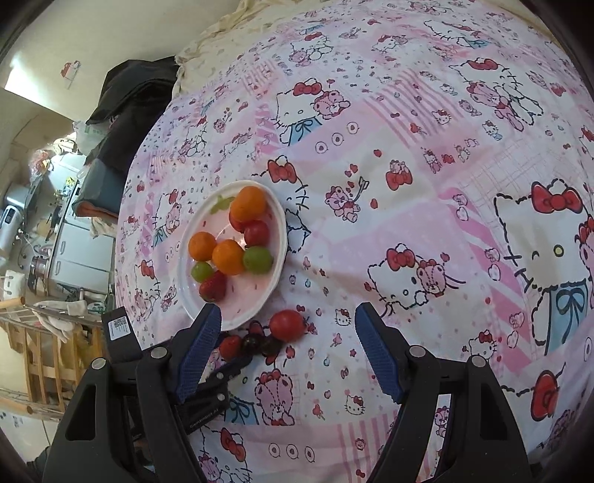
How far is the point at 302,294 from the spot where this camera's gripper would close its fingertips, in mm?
100

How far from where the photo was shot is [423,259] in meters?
0.155

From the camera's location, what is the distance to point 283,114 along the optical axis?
30.6 centimetres

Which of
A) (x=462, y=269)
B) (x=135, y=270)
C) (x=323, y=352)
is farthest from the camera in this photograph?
(x=135, y=270)

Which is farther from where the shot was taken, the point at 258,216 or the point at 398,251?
the point at 258,216

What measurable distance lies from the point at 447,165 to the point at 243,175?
10.27 inches

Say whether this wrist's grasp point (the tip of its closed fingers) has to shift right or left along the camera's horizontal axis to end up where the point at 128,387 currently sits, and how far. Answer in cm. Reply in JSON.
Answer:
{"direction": "left", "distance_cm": 6.1}

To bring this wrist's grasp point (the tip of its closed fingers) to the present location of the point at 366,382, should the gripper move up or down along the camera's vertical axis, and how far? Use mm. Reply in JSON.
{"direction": "down", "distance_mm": 74}

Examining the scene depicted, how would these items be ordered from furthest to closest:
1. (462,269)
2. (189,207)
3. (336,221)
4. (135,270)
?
(135,270) > (189,207) > (336,221) > (462,269)

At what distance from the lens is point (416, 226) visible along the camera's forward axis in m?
0.168

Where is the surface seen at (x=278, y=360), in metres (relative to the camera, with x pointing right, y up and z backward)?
(-0.010, -0.115, -0.212)

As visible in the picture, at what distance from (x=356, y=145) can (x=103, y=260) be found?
2864mm

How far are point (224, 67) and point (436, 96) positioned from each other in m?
0.746

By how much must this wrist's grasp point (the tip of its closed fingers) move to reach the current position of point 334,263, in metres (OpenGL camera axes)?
(0.040, 0.022, -0.072)

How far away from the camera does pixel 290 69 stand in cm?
33.2

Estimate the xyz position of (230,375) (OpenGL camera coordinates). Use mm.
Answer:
(-60, -134, -209)

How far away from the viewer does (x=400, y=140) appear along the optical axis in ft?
0.619

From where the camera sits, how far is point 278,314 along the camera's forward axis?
0.717 ft

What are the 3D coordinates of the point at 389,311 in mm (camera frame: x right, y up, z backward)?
(83, -52, -169)

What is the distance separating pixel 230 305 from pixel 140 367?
0.724 ft

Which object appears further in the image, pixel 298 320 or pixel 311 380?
pixel 298 320

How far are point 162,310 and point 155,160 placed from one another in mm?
398

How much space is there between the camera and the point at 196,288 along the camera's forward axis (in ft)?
1.031

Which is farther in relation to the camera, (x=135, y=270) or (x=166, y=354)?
(x=135, y=270)

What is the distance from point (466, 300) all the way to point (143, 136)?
1.039 m

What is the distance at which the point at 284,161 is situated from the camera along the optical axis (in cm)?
26.5

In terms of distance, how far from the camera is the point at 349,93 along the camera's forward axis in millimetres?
241
